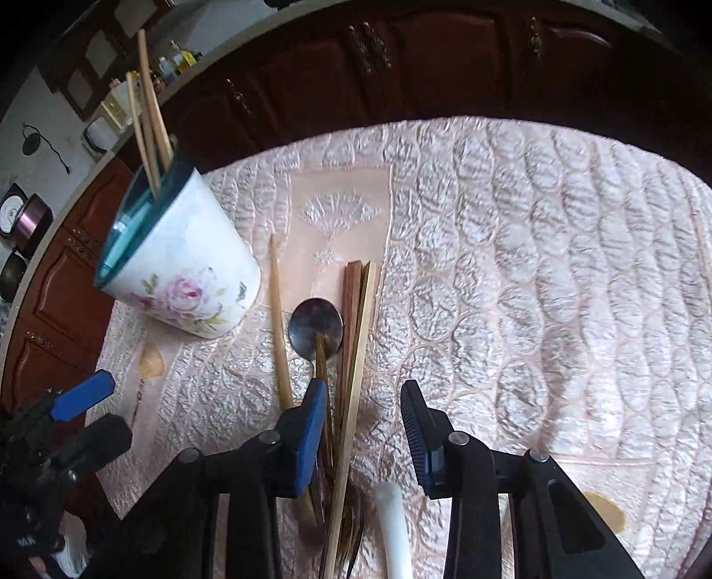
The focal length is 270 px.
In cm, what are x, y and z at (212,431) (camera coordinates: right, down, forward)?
(-11.3, 8.9, 17.3)

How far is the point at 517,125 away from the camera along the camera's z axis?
152 millimetres

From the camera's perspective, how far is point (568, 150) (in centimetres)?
13.5

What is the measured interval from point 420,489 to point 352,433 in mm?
50

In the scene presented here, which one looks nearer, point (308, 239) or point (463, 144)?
point (463, 144)

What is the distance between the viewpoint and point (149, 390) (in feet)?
0.705

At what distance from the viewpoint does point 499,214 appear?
0.167 metres

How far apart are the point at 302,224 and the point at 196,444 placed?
0.209m

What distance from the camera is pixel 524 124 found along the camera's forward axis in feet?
0.492

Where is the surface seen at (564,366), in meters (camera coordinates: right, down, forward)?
(0.116, 0.030, 0.122)

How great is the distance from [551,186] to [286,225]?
0.745 ft

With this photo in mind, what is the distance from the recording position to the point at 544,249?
152 mm

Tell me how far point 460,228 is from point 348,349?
114 mm

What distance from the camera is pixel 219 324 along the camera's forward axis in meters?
0.204

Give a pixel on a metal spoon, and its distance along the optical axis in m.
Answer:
(315, 330), 0.180 m

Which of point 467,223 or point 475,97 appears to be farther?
point 475,97

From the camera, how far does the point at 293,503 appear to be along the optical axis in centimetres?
13.4

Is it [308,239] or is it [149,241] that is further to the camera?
[308,239]

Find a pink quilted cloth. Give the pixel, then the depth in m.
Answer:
[534,267], 0.152 m

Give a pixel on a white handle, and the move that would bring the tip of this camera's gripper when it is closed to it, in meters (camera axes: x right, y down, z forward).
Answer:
(394, 526), offset (0.016, 0.072, -0.020)
